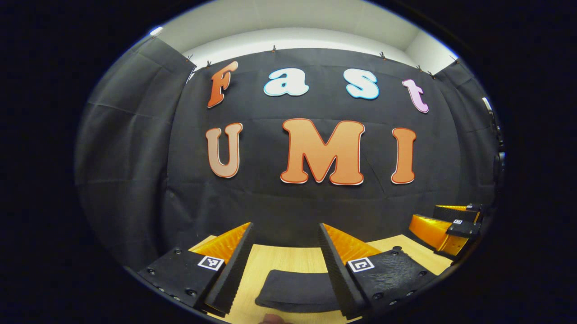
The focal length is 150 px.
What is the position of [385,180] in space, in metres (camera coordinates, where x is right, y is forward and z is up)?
(0.402, 0.503, -0.068)

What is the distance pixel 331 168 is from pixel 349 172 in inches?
3.06

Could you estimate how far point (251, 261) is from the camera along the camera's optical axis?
1.583ft

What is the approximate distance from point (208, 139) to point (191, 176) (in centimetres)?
27.0

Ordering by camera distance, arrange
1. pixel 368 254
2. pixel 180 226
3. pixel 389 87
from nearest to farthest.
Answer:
pixel 368 254 < pixel 389 87 < pixel 180 226

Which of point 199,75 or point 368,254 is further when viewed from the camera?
point 199,75

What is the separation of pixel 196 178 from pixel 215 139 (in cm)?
28.5

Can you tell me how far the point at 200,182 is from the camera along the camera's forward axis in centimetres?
72.1

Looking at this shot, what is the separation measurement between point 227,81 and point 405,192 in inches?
45.83

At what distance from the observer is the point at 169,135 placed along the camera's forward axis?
2.211 feet

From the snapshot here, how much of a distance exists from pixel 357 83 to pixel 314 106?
26.5cm

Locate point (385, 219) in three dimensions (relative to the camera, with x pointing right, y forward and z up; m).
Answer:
(0.430, 0.496, -0.273)

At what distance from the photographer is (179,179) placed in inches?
27.51

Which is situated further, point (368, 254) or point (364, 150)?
point (364, 150)

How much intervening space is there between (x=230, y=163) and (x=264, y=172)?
7.50 inches

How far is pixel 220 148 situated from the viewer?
0.698 m

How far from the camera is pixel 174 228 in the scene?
0.632 m

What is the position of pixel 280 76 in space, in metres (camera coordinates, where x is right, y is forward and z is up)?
(-0.046, 0.624, 0.535)

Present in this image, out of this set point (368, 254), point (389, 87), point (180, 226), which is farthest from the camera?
point (180, 226)

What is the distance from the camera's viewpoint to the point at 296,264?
0.481m

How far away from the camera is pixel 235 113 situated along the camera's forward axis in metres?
0.671

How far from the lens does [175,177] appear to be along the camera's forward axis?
2.276 ft

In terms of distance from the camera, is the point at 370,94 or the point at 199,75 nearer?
the point at 370,94
